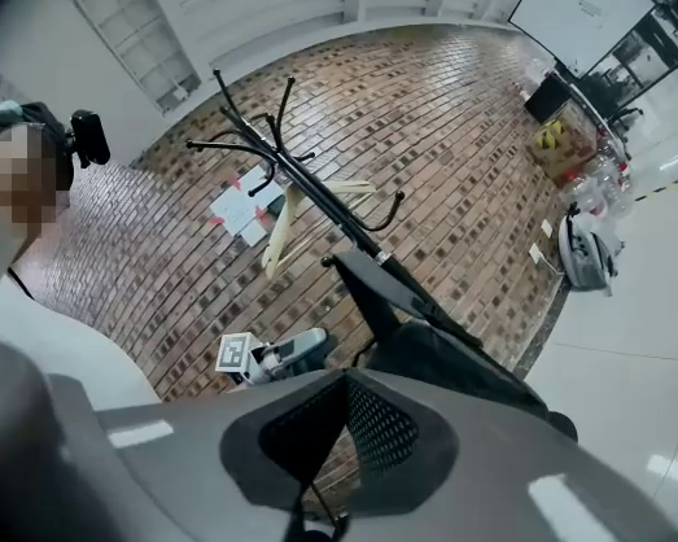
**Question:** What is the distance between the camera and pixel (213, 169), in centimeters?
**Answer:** About 81.1 cm from the camera.

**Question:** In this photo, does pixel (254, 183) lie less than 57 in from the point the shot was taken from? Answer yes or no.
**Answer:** Yes

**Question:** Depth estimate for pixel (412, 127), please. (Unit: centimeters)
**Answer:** The camera is 84.8 cm from pixel (412, 127).

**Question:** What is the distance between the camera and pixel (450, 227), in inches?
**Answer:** Close to 30.5 in.

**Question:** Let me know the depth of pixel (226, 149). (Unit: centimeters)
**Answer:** I'd say 82.5 cm.

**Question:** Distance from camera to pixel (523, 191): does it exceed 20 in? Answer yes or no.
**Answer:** Yes

